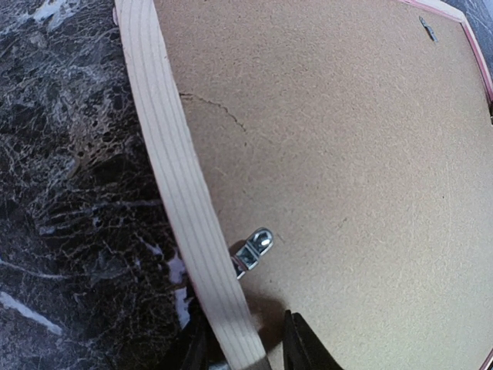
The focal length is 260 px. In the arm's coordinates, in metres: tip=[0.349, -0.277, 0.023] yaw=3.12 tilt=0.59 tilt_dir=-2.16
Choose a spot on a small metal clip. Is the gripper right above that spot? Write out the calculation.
Small metal clip: at (259, 243)
Spot straight below the gripper: (246, 326)
Error right in the picture ≈ 0.007 m
Error up in the picture ≈ 0.032 m
Picture right, in the arm's axes = (cos(yaw), sin(yaw)) = (cos(3.12), sin(3.12)) = (-1.000, 0.022)
Picture up, in the arm's axes = (-sin(yaw), cos(yaw)) = (-0.022, -1.000)
Move = error right × picture right + error up × picture up = 0.007 × (-1.000, 0.022) + 0.032 × (-0.022, -1.000) = (-0.008, -0.032) m
New position = tip + move = (0.349, -0.277) + (-0.008, -0.032) = (0.341, -0.309) m
Length of the move = √((-0.008)² + (-0.032)²) = 0.033 m
Lined up (within 0.02 m)? 0.033 ≥ 0.02, so no
